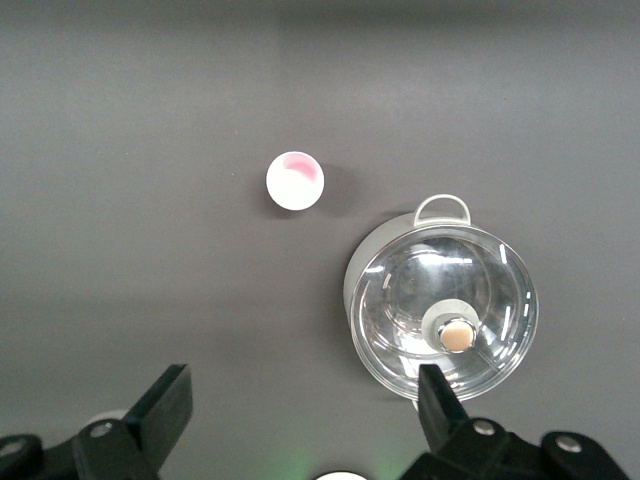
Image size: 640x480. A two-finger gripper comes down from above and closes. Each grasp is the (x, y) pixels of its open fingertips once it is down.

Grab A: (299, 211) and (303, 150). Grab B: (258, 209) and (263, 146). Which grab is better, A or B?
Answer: A

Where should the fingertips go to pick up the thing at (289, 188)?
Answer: [[292, 149], [303, 211]]

